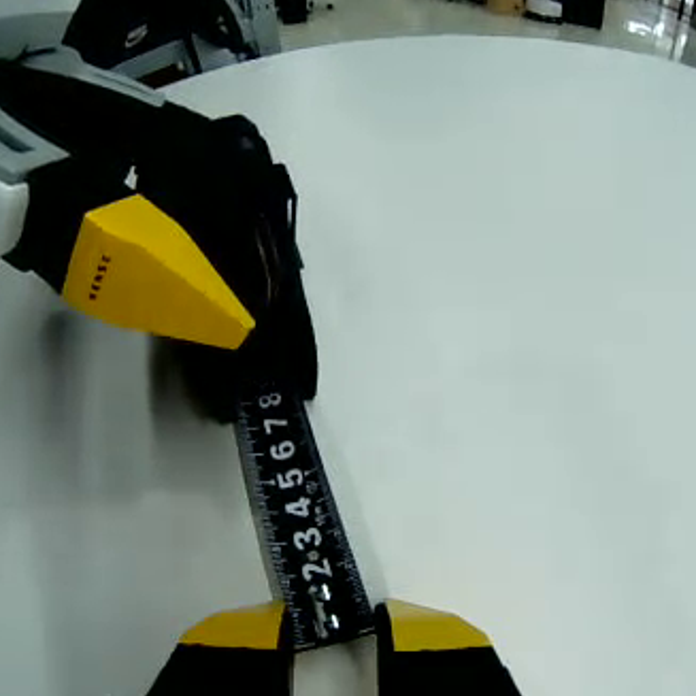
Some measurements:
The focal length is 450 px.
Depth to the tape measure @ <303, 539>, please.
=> Depth: 12.4 centimetres.
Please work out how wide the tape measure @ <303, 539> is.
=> About 2.3 centimetres across.
